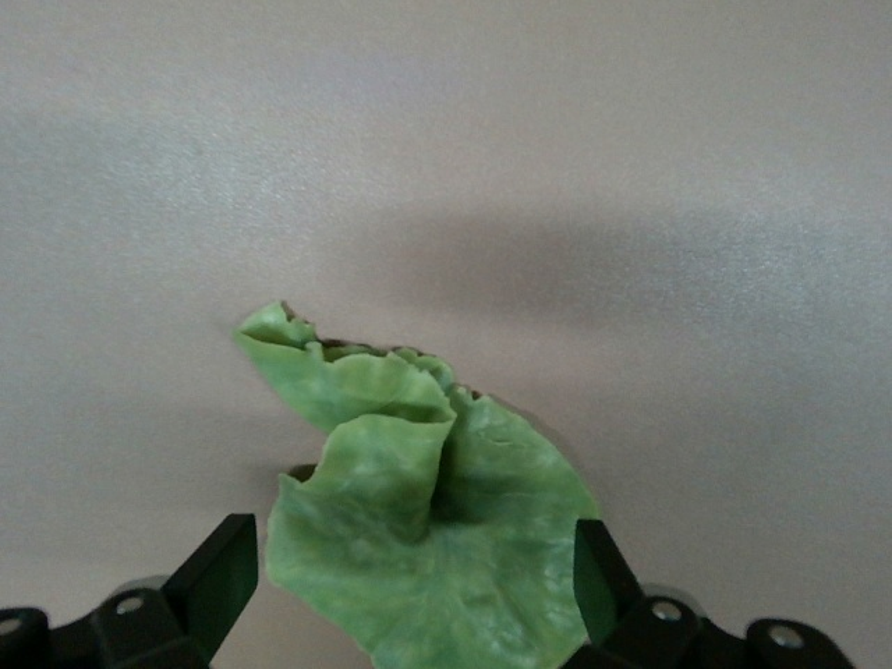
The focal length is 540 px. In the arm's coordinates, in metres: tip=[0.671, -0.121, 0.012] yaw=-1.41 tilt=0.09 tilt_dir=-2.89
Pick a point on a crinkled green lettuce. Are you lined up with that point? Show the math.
Crinkled green lettuce: pixel (425, 535)
Spot straight below the gripper: (417, 533)
Offset right in the image ≈ 0.002 m
Offset up in the image ≈ -0.002 m
Image right, in the arm's axes = (cos(yaw), sin(yaw)) = (cos(-1.41), sin(-1.41)) = (0.160, -0.987)
Image up, in the arm's axes = (-sin(yaw), cos(yaw)) = (0.987, 0.160)
Move = offset right × image right + offset up × image up = 0.002 × (0.160, -0.987) + (-0.002) × (0.987, 0.160) = (-0.002, -0.002) m
Goal = tip + move = (0.671, -0.121) + (-0.002, -0.002) = (0.669, -0.123) m
Distance to move = √((-0.002)² + (-0.002)²) = 0.003 m
Lined up (within 0.02 m)? 0.003 < 0.02, so yes
